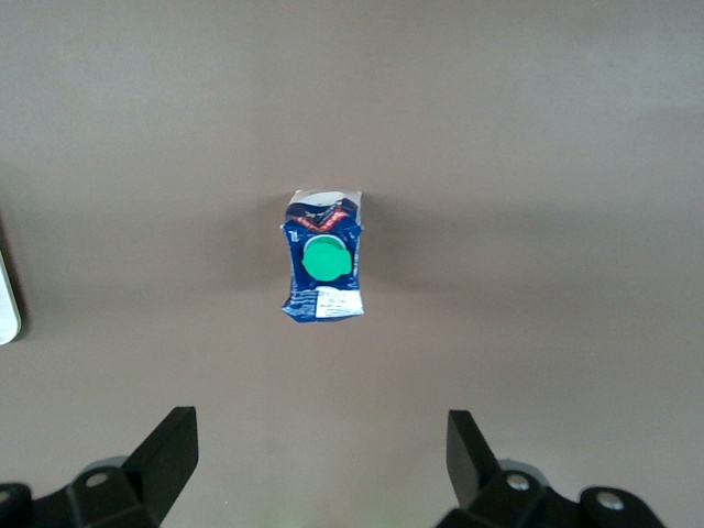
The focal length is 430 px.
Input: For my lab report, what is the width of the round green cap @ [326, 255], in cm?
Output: about 3.4 cm
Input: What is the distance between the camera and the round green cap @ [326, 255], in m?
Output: about 0.305 m
